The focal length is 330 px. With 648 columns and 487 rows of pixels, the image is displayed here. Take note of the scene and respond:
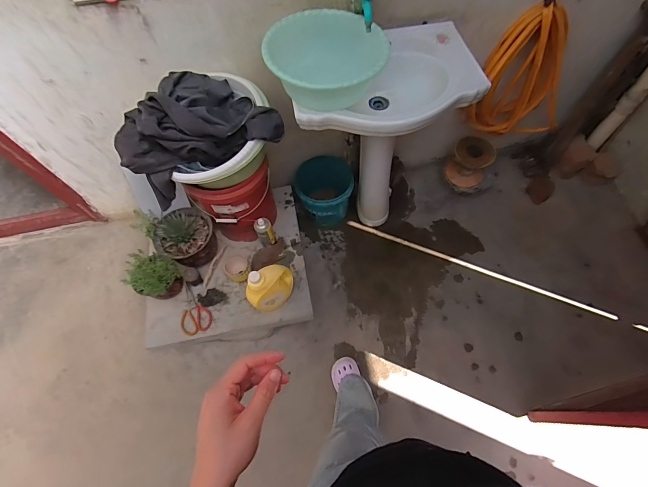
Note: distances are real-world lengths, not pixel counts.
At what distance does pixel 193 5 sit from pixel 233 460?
1.154m

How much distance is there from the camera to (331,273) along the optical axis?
160.5 centimetres

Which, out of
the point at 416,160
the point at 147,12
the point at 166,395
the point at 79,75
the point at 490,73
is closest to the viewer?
the point at 147,12

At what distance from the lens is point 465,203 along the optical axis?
1.660 meters

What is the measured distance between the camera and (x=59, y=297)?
5.485ft

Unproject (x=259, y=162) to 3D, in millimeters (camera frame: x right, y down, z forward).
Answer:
(-230, -291, 1218)

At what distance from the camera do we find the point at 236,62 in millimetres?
1111

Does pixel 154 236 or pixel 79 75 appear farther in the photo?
pixel 154 236

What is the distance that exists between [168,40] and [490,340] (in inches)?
64.24

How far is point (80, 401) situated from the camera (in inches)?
52.52

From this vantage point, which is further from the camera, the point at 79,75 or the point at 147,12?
the point at 79,75

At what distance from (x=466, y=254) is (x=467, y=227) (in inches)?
5.87

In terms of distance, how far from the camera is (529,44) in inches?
45.94

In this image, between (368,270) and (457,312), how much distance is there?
0.447 m

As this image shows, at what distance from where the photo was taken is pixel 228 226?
4.389 feet

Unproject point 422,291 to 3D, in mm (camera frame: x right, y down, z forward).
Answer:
(463, 224, 1509)

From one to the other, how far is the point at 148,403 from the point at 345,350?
33.26 inches

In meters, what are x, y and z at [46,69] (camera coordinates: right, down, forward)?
(-0.861, -0.538, 1.086)

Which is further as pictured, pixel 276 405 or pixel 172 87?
pixel 276 405

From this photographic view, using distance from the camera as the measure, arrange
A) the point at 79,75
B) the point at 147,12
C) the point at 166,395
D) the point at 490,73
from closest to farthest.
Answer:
the point at 147,12
the point at 79,75
the point at 490,73
the point at 166,395

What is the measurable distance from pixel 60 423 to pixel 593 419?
179.5cm

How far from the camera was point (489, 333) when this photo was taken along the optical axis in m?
1.412

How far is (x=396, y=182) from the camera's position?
172.5 cm
